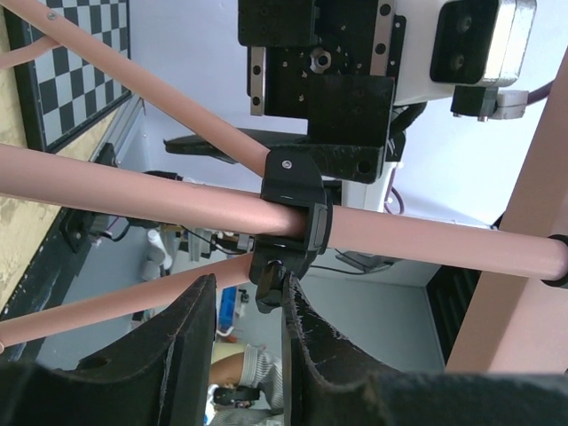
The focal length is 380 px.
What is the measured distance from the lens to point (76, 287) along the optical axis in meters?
0.592

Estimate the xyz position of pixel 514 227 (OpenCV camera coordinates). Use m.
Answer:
(0.140, 0.009, 0.239)

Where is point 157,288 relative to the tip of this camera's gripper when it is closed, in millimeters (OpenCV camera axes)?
(-47, 12, 40)

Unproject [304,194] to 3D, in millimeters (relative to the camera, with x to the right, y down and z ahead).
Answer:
(8, -7, 158)

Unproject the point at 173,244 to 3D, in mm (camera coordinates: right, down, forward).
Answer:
(-402, 114, 1360)

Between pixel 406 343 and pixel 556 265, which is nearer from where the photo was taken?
pixel 556 265

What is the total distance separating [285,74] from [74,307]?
0.595ft

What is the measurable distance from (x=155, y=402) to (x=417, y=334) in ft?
11.367

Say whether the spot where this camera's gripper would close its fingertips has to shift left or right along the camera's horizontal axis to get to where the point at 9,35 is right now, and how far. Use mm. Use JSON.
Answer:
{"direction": "left", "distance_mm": 254}

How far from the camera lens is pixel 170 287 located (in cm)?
18.6

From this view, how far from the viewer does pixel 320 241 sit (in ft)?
0.524

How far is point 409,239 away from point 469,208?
2.841ft

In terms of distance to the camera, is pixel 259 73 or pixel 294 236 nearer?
pixel 294 236

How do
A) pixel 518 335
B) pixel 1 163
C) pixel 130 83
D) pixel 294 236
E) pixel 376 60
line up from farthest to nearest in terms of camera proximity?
1. pixel 518 335
2. pixel 376 60
3. pixel 130 83
4. pixel 294 236
5. pixel 1 163

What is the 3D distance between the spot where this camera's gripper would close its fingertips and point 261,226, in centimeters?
2.2

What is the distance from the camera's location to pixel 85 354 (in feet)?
2.206

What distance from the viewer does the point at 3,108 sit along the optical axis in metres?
0.369

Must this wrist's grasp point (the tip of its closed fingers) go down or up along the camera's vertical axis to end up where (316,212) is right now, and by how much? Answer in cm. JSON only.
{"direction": "up", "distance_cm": 2.6}

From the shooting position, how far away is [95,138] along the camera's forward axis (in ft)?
1.962

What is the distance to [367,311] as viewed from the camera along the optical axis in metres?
3.273

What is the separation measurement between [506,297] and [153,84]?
0.240 meters

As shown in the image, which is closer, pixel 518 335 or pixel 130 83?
pixel 130 83

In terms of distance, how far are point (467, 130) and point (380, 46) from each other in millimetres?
670

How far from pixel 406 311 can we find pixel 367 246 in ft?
11.288

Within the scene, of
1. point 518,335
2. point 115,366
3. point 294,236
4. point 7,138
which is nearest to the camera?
point 115,366

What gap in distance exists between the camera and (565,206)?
0.207m

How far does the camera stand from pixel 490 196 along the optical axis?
2.999 ft
